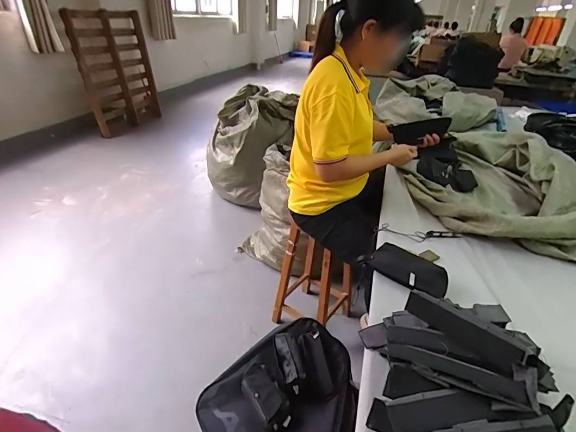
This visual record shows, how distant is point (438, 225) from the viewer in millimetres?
1029

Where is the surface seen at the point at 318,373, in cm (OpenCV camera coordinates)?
(8.4, 43.0, 92.7)

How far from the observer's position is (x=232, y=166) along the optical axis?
2.371m

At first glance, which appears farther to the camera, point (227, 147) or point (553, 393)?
point (227, 147)

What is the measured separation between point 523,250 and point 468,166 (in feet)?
1.790

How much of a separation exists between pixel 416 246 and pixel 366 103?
50.3 centimetres

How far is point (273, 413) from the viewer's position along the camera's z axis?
84.7 centimetres

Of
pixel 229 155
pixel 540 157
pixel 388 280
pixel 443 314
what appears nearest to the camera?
pixel 443 314

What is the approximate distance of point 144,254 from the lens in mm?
2033

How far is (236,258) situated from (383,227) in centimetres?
118.4

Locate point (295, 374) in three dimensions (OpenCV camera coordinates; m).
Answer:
(0.021, 0.420, 0.901)

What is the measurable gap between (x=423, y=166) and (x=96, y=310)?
1.671m

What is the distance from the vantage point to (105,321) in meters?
1.654

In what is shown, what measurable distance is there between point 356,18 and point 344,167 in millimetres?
450

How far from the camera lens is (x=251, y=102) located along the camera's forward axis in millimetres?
2221

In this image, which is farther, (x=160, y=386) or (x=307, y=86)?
(x=160, y=386)

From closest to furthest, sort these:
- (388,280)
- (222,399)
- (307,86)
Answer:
(388,280) < (222,399) < (307,86)

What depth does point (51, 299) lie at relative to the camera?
1.734 meters

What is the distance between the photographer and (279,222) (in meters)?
1.769

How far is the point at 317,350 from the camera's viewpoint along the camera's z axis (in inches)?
39.18

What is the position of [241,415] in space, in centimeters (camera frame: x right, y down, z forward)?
(-11.7, 51.3, 87.9)

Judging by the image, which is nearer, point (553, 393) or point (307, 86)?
point (553, 393)

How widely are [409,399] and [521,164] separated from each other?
1227 mm
